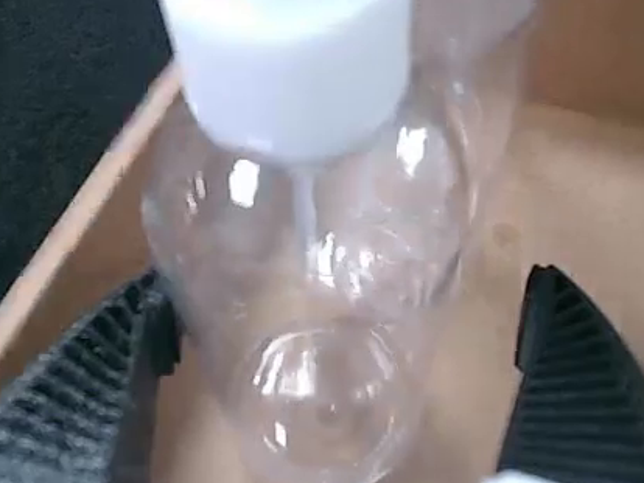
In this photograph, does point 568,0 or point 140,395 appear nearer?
point 140,395

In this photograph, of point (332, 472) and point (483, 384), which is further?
point (483, 384)

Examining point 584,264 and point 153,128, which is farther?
point 584,264

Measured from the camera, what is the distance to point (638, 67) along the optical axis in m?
0.186

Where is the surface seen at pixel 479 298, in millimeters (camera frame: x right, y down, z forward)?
(38, 14, 176)

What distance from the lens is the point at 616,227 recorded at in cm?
18.7

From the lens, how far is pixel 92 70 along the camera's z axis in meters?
0.220

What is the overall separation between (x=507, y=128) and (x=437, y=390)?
0.245ft

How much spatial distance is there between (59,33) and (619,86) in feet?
0.571

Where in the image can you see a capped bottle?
(313, 266)

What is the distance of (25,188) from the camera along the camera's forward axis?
0.643ft

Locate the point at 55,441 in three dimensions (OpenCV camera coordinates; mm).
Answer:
(-32, 24, 84)

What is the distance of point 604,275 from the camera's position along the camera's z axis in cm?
18.0

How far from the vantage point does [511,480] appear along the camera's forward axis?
0.086m

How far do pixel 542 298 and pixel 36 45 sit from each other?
18.4cm

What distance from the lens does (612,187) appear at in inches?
7.54

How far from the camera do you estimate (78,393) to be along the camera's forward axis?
3.64 inches

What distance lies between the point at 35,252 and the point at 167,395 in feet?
0.184
